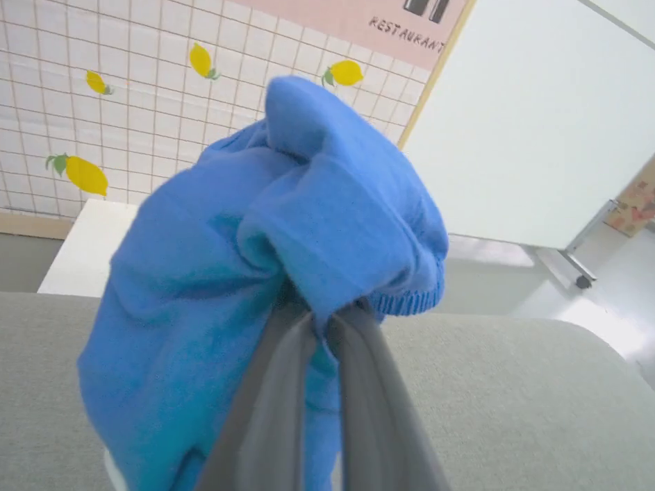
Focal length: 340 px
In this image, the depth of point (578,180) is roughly 1.32 m.
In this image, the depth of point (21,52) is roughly 0.51 m.
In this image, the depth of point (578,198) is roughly 1.39 m.
